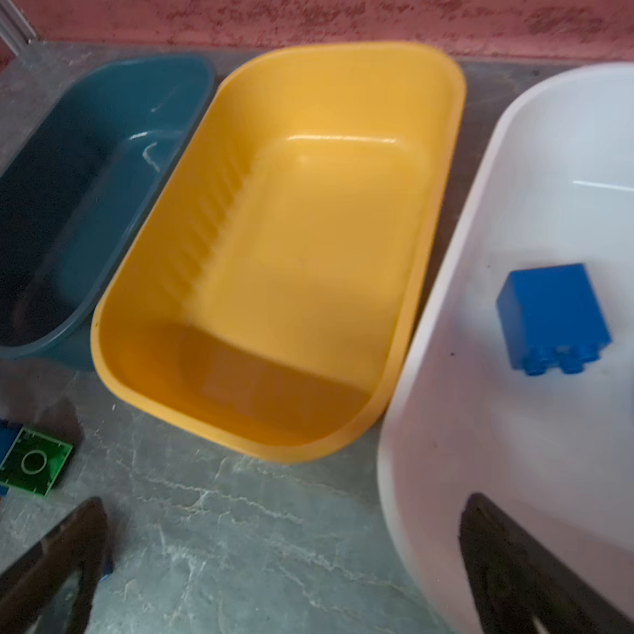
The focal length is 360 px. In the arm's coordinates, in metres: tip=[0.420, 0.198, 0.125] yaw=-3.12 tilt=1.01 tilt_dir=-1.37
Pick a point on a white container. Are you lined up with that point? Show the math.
White container: at (399, 418)
Spot straight below the gripper: (333, 527)
Offset right in the picture ≈ 0.037 m
Offset up in the picture ≈ 0.032 m
Picture right, in the arm's axes = (cos(yaw), sin(yaw)) = (cos(-3.12), sin(-3.12)) = (-1.000, -0.022)
Picture up, in the arm's axes = (-sin(yaw), cos(yaw)) = (0.022, -1.000)
Move = offset right * picture right + offset up * picture up = 0.037 * (-1.000, -0.022) + 0.032 * (0.022, -1.000) = (-0.036, -0.033) m
Target = tip + move = (0.420, 0.198) + (-0.036, -0.033) = (0.384, 0.165) m
Distance to move = sqrt((-0.036)^2 + (-0.033)^2) = 0.049 m
Lined up (within 0.02 m)? 0.049 >= 0.02, so no
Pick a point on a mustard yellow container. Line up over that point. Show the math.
Mustard yellow container: at (243, 441)
Spot straight below the gripper: (333, 527)
Offset right in the picture ≈ -0.025 m
Offset up in the picture ≈ 0.029 m
Picture right, in the arm's axes = (cos(yaw), sin(yaw)) = (cos(-3.12), sin(-3.12)) = (-1.000, -0.022)
Picture up, in the arm's axes = (-sin(yaw), cos(yaw)) = (0.022, -1.000)
Move = offset right * picture right + offset up * picture up = -0.025 * (-1.000, -0.022) + 0.029 * (0.022, -1.000) = (0.026, -0.028) m
Target = tip + move = (0.420, 0.198) + (0.026, -0.028) = (0.446, 0.170) m
Distance to move = sqrt(0.026^2 + (-0.028)^2) = 0.038 m
Already lined up (within 0.02 m)? 0.038 >= 0.02, so no
